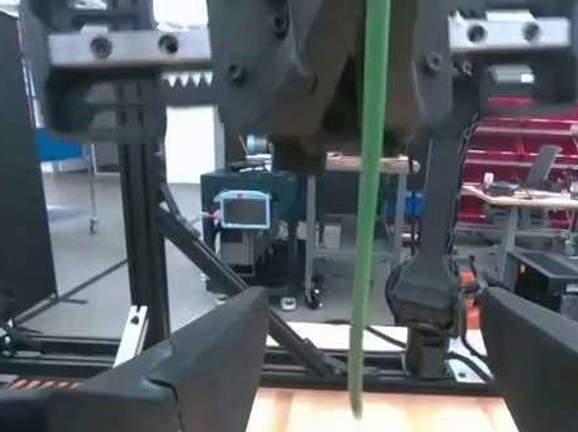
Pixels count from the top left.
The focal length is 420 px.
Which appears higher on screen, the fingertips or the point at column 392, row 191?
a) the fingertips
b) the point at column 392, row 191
b)
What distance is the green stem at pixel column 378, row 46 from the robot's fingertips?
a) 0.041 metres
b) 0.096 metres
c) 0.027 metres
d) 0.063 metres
d)
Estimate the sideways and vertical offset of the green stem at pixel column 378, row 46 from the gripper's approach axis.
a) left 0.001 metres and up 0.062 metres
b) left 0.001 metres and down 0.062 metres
a)
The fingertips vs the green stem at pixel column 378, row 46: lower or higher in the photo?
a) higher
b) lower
b)
